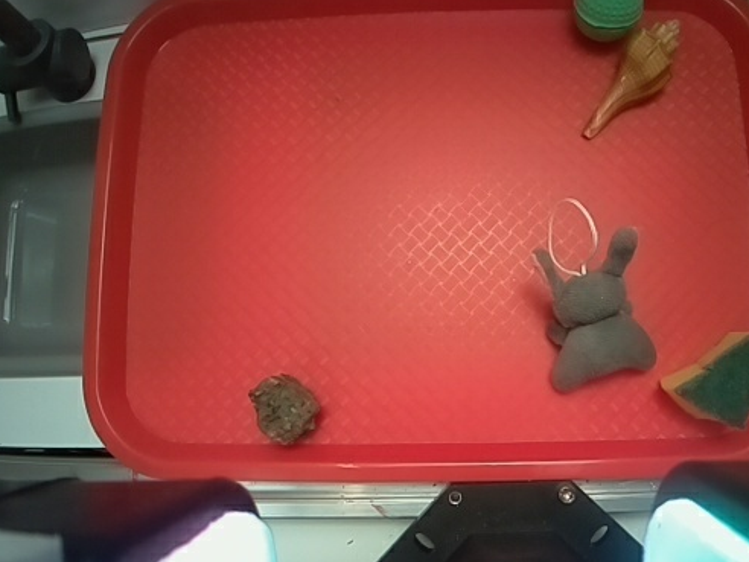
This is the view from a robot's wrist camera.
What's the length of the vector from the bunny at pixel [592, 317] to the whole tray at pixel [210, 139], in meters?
approx. 0.249 meters
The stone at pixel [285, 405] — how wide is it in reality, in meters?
approx. 0.032 meters
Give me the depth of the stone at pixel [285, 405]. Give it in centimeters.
approx. 26.1 centimeters
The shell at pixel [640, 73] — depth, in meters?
approx. 0.273 meters
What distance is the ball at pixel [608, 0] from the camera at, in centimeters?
approx. 26.5 centimeters
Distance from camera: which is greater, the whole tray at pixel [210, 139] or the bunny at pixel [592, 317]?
the whole tray
